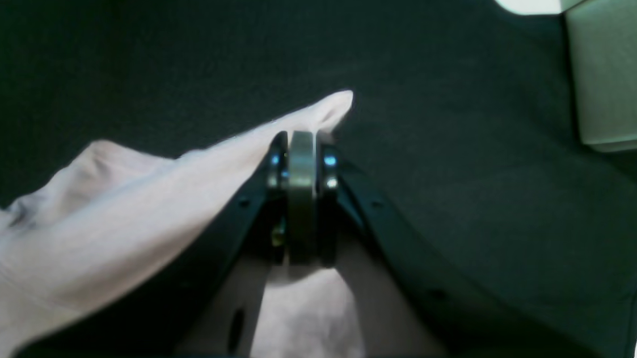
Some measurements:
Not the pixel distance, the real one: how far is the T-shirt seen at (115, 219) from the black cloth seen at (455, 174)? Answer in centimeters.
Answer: about 22.4 centimeters
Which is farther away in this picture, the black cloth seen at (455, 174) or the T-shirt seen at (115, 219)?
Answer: the black cloth
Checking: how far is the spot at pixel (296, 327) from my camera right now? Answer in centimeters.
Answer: about 19.9 centimeters
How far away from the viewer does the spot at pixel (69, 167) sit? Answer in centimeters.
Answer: about 18.8 centimeters
